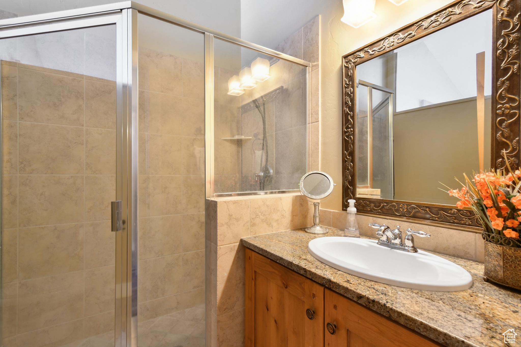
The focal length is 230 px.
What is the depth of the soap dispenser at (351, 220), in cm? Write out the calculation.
Endpoints: (354, 199), (351, 237)
Actual size: about 18.7 cm
Size in the image = sqrt((354 - 351)^2 + (237 - 199)^2) = 38 px
Distance from the camera = focal length * actual size / size in the image = 230 * 18.7 / 38 = 113.2 cm
